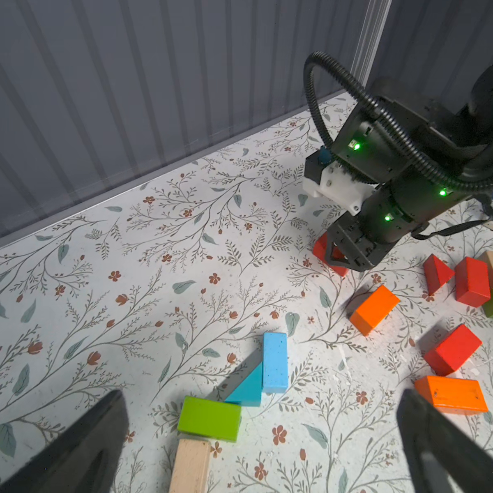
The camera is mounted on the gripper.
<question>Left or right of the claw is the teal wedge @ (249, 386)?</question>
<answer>left</answer>
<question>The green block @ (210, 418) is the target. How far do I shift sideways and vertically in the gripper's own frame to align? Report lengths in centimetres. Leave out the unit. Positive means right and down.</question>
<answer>[-5.0, 17.9]</answer>
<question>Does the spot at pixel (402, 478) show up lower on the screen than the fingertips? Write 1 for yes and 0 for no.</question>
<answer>1</answer>
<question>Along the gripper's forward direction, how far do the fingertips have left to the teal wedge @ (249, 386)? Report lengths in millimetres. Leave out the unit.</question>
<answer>138</answer>
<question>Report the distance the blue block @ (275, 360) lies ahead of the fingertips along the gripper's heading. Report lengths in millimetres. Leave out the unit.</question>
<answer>162</answer>
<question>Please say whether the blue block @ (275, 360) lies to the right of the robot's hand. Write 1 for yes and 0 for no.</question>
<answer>1</answer>
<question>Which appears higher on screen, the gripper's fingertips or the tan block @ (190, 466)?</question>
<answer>the gripper's fingertips</answer>
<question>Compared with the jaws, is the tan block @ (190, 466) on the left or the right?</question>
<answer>left</answer>
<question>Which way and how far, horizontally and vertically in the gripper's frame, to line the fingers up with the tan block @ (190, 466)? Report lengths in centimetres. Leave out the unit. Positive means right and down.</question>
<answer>[-6.4, 19.4]</answer>
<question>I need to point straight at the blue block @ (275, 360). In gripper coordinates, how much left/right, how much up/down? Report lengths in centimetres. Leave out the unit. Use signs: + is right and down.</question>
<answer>[1.7, 16.1]</answer>
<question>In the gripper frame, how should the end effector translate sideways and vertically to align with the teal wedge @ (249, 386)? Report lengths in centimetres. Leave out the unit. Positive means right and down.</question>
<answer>[-1.2, 17.0]</answer>
